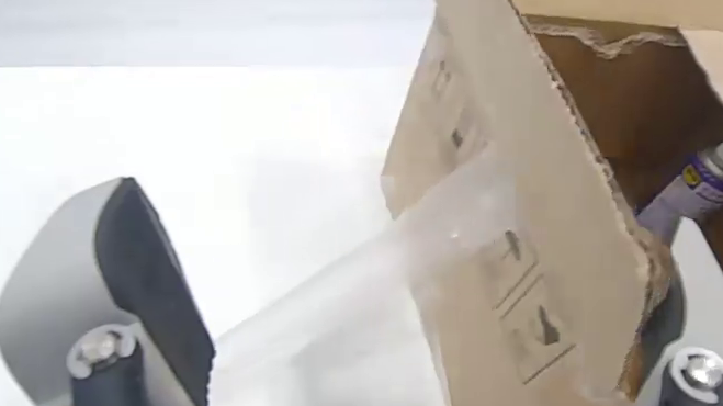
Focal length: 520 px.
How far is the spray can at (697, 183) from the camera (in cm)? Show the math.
Actual span ≈ 4.1 cm
Edge pixels: (681, 169), (722, 206)
Span in pixels = √((722 - 681)² + (206 - 169)²) = 55 px
Depth = focal length · actual span / span in pixels = 520 · 4.1 / 55 = 38.8 cm
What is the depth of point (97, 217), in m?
0.094
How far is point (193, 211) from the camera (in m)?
0.372
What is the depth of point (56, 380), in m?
0.081
